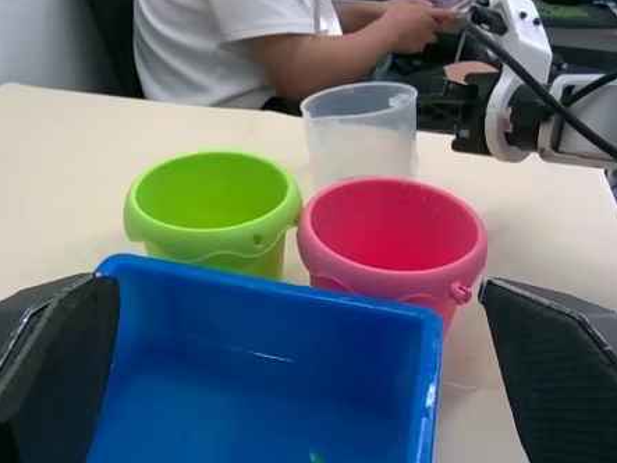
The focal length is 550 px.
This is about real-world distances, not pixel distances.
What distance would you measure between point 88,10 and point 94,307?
1033 mm

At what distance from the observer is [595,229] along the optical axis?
51.7cm

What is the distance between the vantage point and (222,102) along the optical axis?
3.222ft

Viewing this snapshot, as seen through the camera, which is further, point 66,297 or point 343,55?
point 343,55

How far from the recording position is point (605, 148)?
1.152 feet

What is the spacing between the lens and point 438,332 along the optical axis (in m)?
0.28

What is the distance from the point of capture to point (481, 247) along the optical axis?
32.1 cm

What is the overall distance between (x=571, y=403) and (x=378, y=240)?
316 mm

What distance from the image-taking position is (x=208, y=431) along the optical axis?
29.8cm

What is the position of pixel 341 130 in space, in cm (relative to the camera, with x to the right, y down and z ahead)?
(2.5, -7.5, 42.0)

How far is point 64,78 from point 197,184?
66.5cm

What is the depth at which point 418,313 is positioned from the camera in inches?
11.25

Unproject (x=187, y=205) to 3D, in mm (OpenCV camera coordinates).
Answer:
(-91, -19, 410)

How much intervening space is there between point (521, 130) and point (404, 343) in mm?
193

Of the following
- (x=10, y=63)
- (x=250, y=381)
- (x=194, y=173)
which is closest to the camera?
(x=250, y=381)

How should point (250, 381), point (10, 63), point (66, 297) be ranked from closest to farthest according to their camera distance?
point (66, 297) → point (250, 381) → point (10, 63)

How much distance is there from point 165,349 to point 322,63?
66.8 cm

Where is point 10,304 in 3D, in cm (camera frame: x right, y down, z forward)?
(-4.1, 1.0, 7.4)

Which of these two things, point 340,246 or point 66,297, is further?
point 340,246

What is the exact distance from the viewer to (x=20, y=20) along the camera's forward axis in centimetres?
83.2

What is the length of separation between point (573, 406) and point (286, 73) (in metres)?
0.90

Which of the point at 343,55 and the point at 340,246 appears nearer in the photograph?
the point at 340,246

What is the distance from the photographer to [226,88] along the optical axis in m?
0.97
